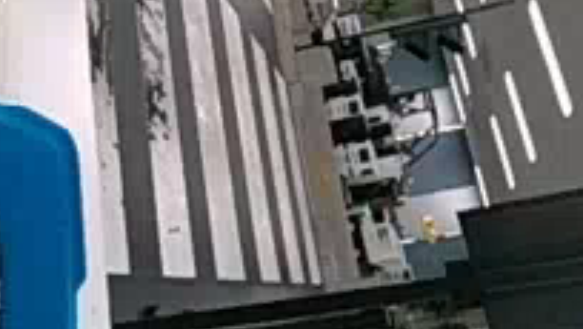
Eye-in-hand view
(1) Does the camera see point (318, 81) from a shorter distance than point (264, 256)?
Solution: No.
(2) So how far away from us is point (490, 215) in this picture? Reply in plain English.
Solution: The depth of point (490, 215) is 1.68m.
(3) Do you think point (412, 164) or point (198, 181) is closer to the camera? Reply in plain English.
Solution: Depth-wise, of point (412, 164) and point (198, 181), the nearer is point (198, 181).
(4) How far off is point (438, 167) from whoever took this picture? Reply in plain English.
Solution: From the viewpoint of this photo, point (438, 167) is 9.49m away.
